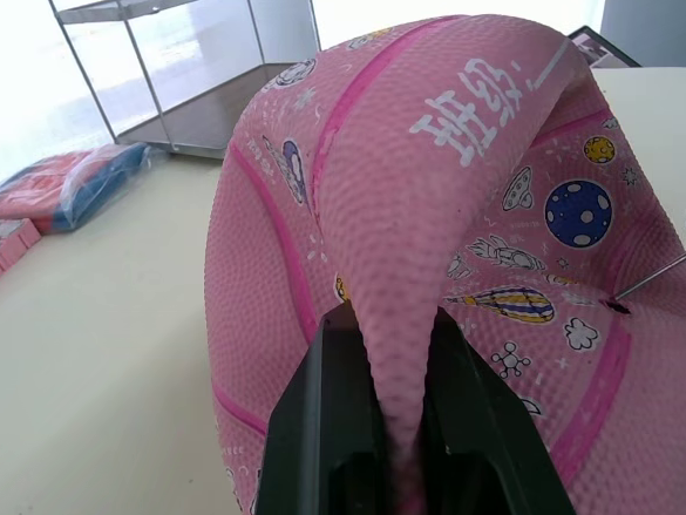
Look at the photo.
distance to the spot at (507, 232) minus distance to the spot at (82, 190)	-26.5 cm.
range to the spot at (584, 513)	7.8 cm.
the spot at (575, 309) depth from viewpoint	11.5 cm.
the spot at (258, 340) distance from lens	11.6 cm.
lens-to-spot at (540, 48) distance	10.7 cm.
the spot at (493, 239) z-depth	14.9 cm.
